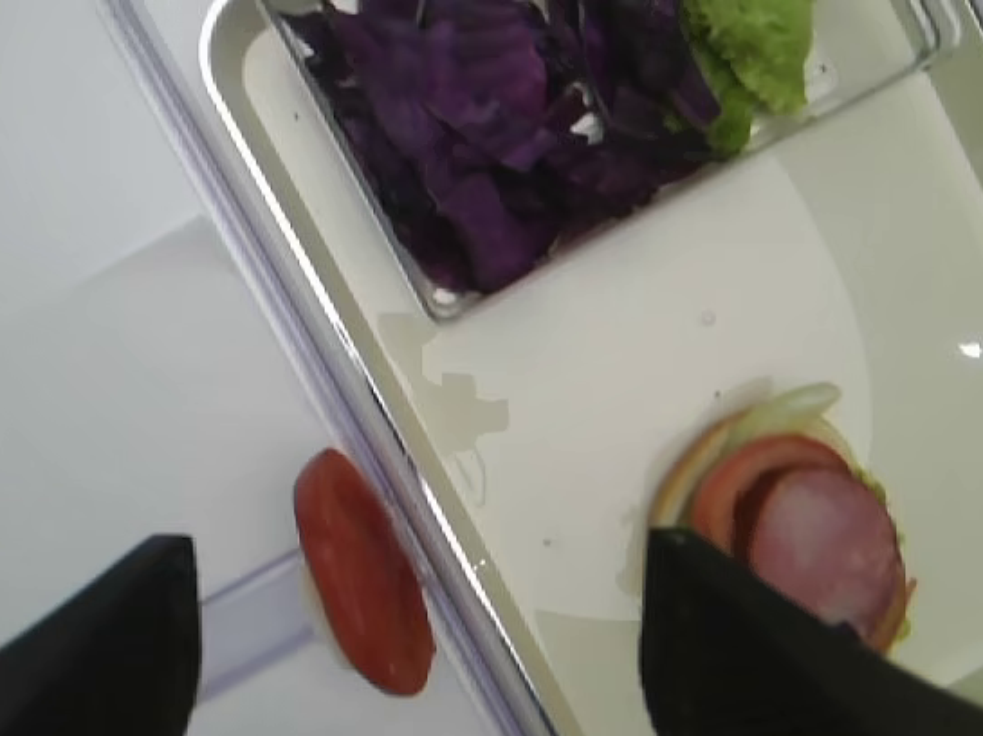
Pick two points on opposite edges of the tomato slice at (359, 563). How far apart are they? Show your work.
Real span ~ 8.3 cm
Opposite edges: (322, 453), (405, 695)
Span in the image = sqrt((405 - 322)**2 + (695 - 453)**2) = 256 px
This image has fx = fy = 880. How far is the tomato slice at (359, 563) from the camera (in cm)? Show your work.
Depth = focal length * real span / span in the image = 880 * 8.3 / 256 = 28.5 cm
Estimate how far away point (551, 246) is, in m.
0.31
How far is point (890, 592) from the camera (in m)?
0.32
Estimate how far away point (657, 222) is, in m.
0.34
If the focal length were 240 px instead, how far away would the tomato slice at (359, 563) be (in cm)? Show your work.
Depth = focal length * real span / span in the image = 240 * 8.3 / 256 = 7.8 cm
